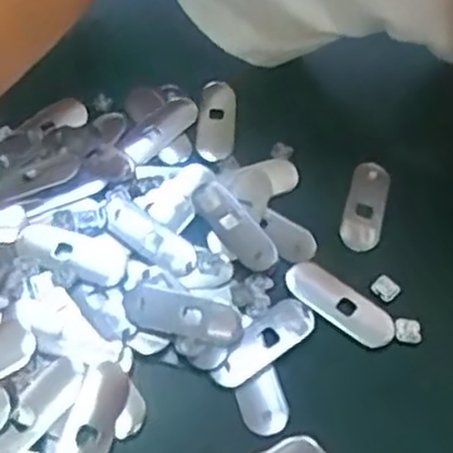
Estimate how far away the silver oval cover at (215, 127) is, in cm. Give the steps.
Opposite edges: (218, 81), (213, 163)
Real span ~ 4.2 cm
Span in pixels = sqrt((218 - 213)**2 + (163 - 81)**2) = 82 px
Focal length ~ 750 px
Depth = focal length * real span / span in pixels = 750 * 4.2 / 82 = 38.4 cm
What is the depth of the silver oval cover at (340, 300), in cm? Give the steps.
Opposite edges: (287, 270), (392, 341)
Real span ~ 5.5 cm
Span in pixels = sqrt((392 - 287)**2 + (341 - 270)**2) = 127 px
Depth = focal length * real span / span in pixels = 750 * 5.5 / 127 = 32.5 cm
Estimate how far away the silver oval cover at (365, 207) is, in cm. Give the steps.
Opposite edges: (374, 162), (356, 252)
Real span ~ 4.4 cm
Span in pixels = sqrt((374 - 356)**2 + (252 - 162)**2) = 92 px
Depth = focal length * real span / span in pixels = 750 * 4.4 / 92 = 35.9 cm
